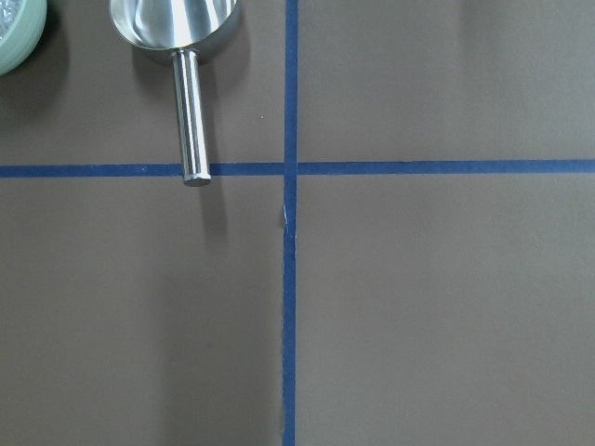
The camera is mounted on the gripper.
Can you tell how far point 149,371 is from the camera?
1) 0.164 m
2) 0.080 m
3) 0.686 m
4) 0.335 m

4

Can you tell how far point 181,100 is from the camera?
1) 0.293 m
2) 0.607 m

1

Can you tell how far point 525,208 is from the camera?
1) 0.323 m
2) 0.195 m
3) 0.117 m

1

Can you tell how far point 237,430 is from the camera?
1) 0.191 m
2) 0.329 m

2

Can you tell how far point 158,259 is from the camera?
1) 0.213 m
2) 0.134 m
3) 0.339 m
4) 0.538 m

3

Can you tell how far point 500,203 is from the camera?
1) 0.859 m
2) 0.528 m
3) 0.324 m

3

